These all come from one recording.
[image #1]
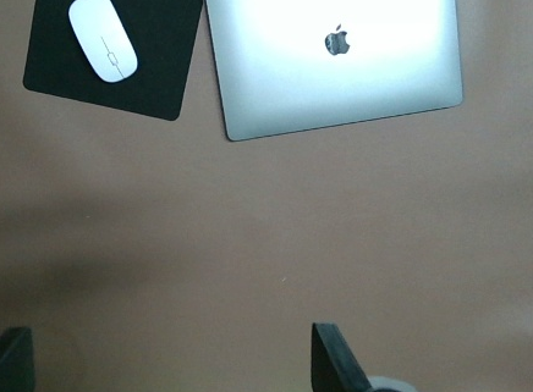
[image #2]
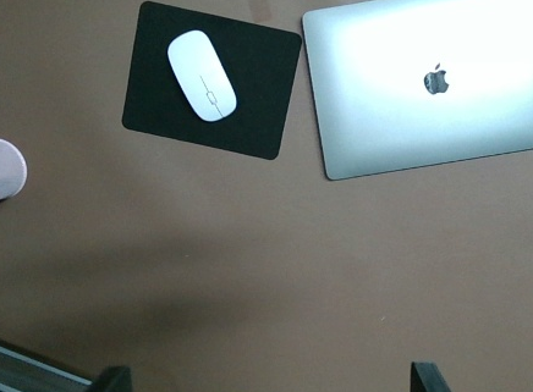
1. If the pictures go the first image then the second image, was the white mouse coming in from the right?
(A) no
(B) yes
A
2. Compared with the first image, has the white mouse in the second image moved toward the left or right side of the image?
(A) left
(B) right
B
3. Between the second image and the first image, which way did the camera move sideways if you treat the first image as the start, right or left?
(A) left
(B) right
A
